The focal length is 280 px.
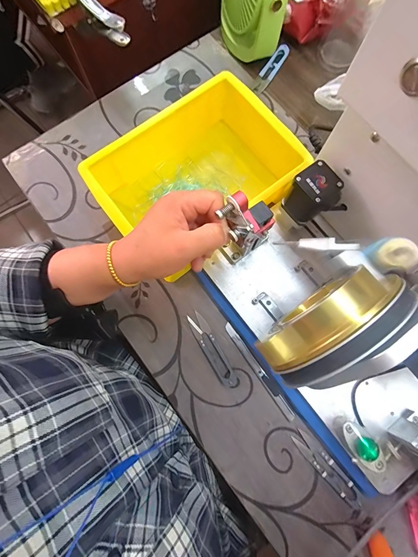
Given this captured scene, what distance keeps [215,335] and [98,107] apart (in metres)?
0.403

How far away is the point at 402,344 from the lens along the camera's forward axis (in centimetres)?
17.0

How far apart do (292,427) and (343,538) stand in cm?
12.3

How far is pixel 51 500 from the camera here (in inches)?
6.64

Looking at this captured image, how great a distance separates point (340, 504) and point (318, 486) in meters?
0.031

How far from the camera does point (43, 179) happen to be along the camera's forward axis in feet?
1.408

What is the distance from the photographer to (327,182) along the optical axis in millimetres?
303

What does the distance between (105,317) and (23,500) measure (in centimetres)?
18.7

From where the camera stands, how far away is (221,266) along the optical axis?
377mm

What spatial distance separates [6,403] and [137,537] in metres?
0.126

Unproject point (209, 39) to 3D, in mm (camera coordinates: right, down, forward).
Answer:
(0, -411, 486)

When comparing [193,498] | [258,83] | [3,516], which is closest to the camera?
[3,516]

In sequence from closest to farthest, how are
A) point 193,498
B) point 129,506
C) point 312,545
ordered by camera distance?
point 129,506 → point 193,498 → point 312,545

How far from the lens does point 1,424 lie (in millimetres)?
160

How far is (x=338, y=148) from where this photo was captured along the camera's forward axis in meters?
0.297

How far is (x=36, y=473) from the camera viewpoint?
0.171 m

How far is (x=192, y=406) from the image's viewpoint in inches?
14.09

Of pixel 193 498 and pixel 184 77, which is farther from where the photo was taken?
pixel 184 77

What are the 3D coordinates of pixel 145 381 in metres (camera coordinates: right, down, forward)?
(-0.085, 0.137, 0.376)

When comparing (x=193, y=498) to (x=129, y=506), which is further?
(x=193, y=498)

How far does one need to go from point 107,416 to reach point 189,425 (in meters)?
0.160

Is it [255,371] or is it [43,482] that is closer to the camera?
[43,482]

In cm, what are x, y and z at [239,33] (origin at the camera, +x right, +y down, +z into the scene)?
(4.8, -37.9, 43.6)
